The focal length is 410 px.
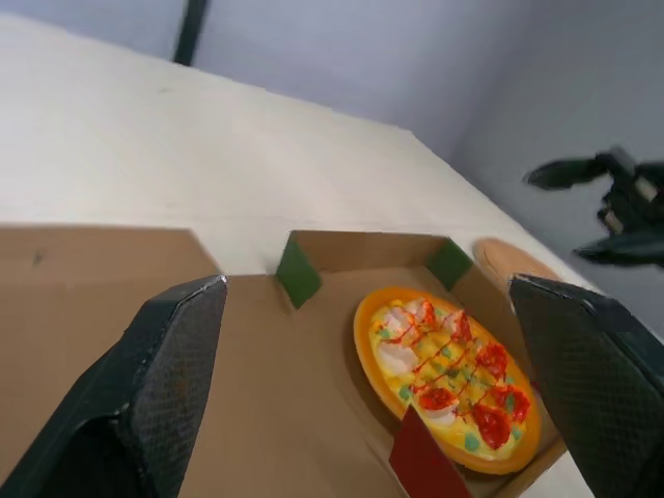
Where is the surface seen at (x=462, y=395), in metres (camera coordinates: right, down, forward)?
(0.096, 0.110, 0.304)

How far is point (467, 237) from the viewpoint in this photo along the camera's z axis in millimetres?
640

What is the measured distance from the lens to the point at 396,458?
0.794 feet

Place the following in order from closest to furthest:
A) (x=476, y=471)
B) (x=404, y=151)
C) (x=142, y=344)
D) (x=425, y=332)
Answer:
(x=142, y=344)
(x=476, y=471)
(x=425, y=332)
(x=404, y=151)

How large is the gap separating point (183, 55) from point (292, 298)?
2.424ft

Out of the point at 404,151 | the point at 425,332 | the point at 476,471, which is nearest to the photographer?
the point at 476,471

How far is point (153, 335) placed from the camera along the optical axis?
6.7cm

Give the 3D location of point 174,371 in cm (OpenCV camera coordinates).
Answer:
(-2.8, 2.1, 7.0)

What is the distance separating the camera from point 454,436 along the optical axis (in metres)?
0.265

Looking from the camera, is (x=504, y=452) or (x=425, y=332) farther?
(x=425, y=332)

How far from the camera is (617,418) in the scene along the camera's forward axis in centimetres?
6.6

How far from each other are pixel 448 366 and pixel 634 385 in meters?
0.275

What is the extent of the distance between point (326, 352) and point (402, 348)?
56 millimetres

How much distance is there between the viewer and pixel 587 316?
7.3 cm

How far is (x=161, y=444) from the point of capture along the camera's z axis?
0.211ft

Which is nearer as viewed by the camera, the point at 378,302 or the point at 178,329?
the point at 178,329

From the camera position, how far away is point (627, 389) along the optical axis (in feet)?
0.208

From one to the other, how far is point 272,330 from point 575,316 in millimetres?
233

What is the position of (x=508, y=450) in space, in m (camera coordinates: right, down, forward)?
(0.121, 0.140, 0.279)

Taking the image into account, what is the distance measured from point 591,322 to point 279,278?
270 millimetres

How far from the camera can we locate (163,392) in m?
0.065

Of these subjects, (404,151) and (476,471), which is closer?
(476,471)

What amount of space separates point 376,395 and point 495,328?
18.8cm
